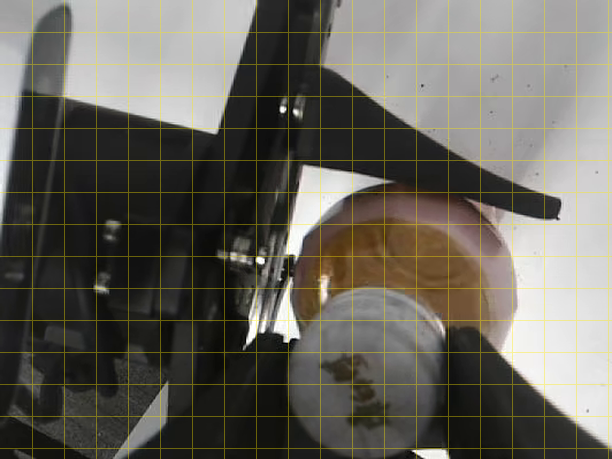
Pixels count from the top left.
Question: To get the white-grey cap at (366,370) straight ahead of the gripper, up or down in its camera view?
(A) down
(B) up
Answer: (B) up

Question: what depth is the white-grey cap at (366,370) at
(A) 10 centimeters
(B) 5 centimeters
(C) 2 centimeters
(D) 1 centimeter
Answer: (A) 10 centimeters

